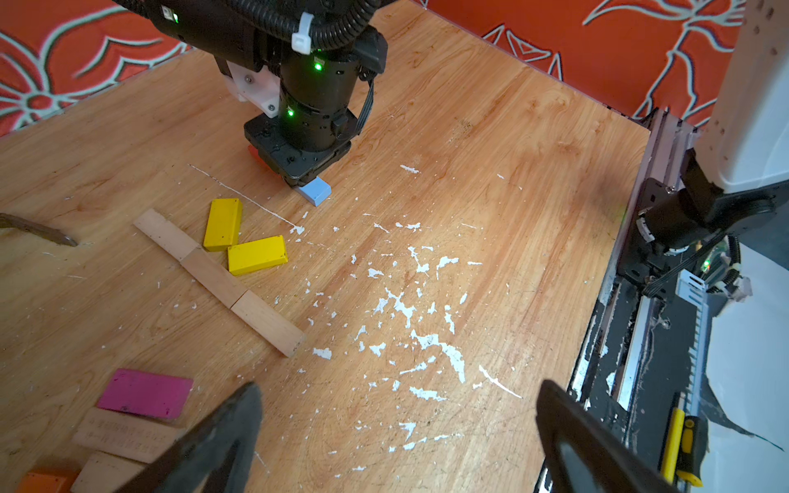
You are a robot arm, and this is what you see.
L/R offset from the gripper to the yellow block at x=223, y=228 (mm; positive means right) = -201
finger-to-blue block at x=316, y=190 gap (mm) = 297
the magenta block at x=138, y=392 horizontal offset from tool tip (mm; count right as positive) = -225
